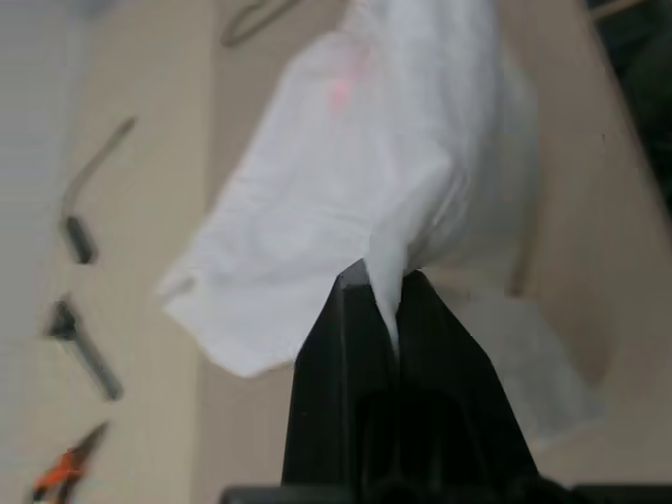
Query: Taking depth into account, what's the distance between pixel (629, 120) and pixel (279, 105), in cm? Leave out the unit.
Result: 29.2
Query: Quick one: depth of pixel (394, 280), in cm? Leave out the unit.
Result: 6.9
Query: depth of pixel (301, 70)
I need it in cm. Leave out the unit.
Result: 39.1
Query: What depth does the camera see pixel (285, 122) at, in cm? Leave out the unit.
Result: 39.2
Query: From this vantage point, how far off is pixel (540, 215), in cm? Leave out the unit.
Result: 24.4
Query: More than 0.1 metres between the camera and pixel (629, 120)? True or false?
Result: true
